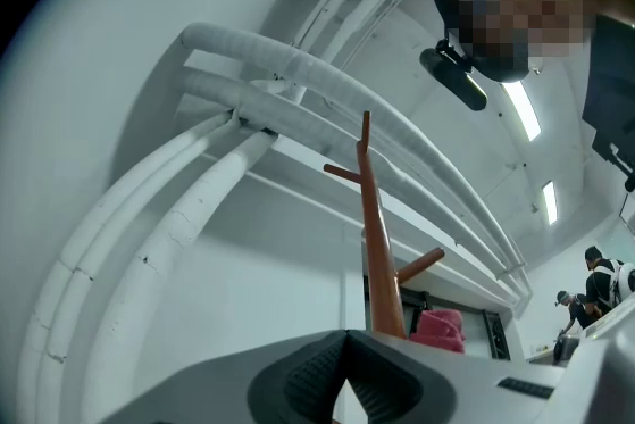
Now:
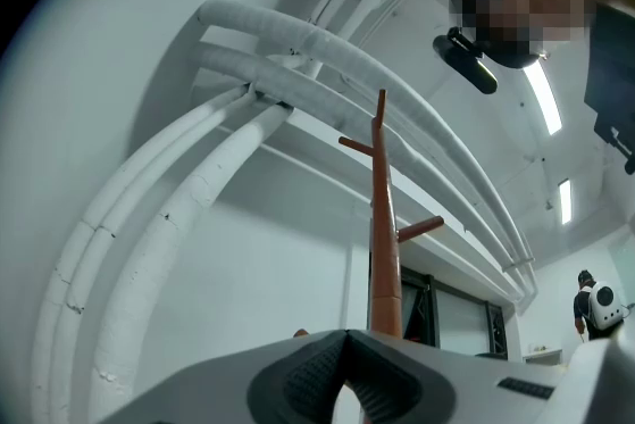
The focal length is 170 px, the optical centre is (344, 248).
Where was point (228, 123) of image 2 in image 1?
[212, 151]
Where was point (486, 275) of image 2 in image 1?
[481, 285]
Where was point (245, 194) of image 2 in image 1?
[231, 226]
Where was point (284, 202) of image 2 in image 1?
[272, 232]
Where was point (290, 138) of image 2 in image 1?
[276, 164]
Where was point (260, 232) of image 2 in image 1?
[248, 265]
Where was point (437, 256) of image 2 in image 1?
[431, 272]
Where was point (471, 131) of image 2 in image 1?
[453, 145]
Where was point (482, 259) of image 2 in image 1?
[475, 270]
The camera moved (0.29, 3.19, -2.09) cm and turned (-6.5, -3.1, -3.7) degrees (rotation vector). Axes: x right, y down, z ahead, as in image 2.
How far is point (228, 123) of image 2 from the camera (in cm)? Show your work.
Match in image 1: (212, 151)
Lens distortion: too large to triangulate
Depth by eye ≈ 59.5 cm
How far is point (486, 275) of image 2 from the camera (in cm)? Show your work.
Match in image 1: (481, 285)
Lens distortion: too large to triangulate
Depth by eye ≈ 165.4 cm
